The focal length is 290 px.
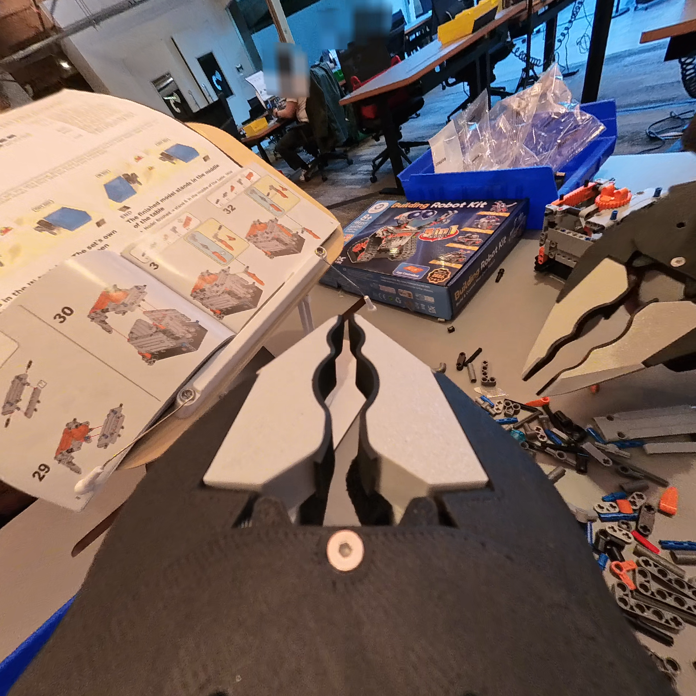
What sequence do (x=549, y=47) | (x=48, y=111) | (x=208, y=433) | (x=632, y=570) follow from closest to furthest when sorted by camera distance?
(x=208, y=433) < (x=632, y=570) < (x=48, y=111) < (x=549, y=47)

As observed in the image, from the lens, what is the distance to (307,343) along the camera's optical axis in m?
0.11

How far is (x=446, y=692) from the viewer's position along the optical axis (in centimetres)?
3.6

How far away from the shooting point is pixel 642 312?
18.6cm

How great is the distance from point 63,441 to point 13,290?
4.93 inches

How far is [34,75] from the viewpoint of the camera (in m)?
4.80

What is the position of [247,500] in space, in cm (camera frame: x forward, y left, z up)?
(6.0, 2.1, -3.2)

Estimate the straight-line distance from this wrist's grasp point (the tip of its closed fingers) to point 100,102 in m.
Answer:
0.44

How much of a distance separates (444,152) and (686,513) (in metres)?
0.59

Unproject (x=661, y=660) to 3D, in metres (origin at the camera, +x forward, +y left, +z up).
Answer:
(0.174, -0.187, -0.186)

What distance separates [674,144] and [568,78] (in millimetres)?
1919

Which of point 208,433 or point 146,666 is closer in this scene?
point 146,666

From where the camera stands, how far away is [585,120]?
46.1 centimetres

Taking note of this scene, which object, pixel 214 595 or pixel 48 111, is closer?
pixel 214 595

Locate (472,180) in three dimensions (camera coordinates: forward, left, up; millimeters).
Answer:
(487, -208, 279)

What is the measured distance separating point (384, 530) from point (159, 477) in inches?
1.96

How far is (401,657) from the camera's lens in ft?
0.13

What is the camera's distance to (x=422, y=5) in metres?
4.56

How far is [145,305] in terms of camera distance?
23.1 centimetres

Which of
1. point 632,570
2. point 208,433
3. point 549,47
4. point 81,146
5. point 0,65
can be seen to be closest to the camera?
point 208,433

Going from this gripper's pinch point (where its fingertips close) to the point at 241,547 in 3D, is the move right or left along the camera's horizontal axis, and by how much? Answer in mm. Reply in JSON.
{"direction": "left", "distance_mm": 18}

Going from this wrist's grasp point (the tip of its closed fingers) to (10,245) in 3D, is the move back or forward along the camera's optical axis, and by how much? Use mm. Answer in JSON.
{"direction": "forward", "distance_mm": 85}

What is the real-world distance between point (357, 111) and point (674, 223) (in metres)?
3.19

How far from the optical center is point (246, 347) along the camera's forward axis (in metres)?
0.27

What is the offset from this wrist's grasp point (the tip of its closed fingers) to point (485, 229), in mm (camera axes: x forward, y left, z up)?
(280, -203, 160)

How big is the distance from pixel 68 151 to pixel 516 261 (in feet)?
1.85

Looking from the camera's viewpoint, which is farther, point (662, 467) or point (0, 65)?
point (0, 65)
